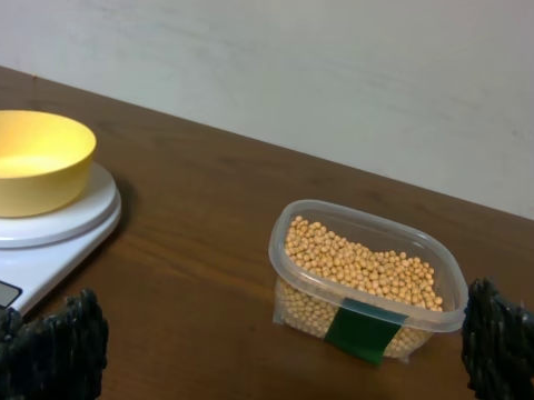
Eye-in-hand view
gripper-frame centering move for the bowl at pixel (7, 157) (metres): 0.251 left; 0.032 down
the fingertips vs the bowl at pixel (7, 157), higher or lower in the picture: lower
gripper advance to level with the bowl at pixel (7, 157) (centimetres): 24.3
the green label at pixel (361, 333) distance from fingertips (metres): 0.204
